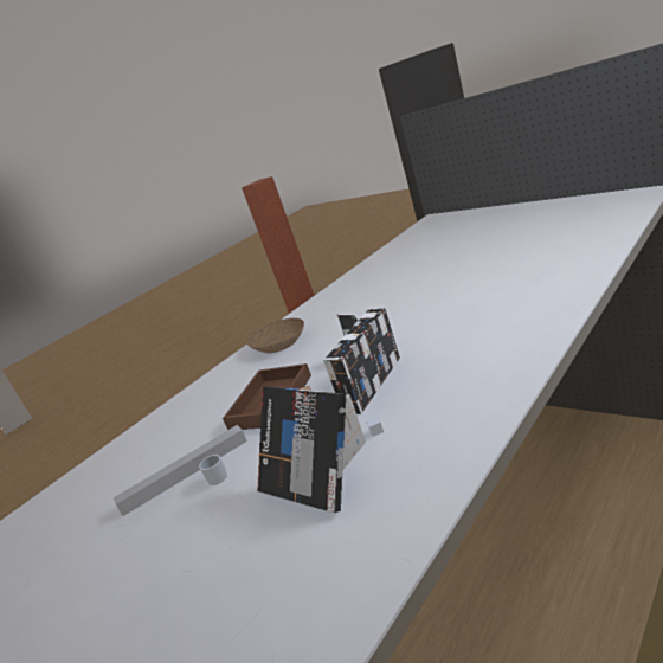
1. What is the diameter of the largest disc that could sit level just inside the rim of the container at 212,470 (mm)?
Approximately 29 millimeters.
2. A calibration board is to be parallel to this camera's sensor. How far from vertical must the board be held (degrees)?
Approximately 23°.
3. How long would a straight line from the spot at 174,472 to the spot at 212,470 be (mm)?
Approximately 79 millimeters.
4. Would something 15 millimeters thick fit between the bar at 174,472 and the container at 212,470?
Yes.
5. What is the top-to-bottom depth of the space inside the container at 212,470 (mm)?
Approximately 23 millimeters.
